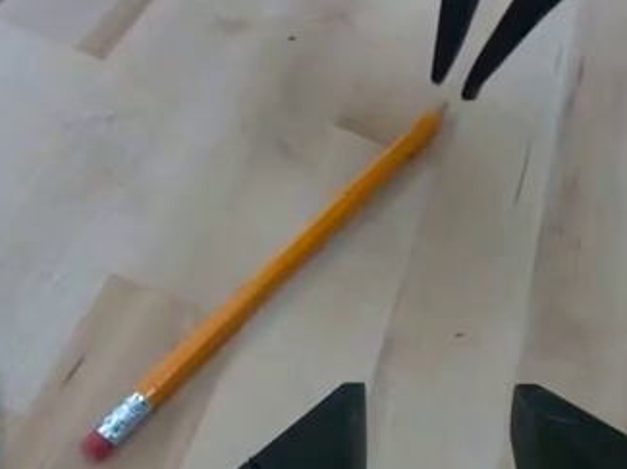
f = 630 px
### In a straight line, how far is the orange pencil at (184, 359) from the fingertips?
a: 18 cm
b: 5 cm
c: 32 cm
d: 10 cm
d

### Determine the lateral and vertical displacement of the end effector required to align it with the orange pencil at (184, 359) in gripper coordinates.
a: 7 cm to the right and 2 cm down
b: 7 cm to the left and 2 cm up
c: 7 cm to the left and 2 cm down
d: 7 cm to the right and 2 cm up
c

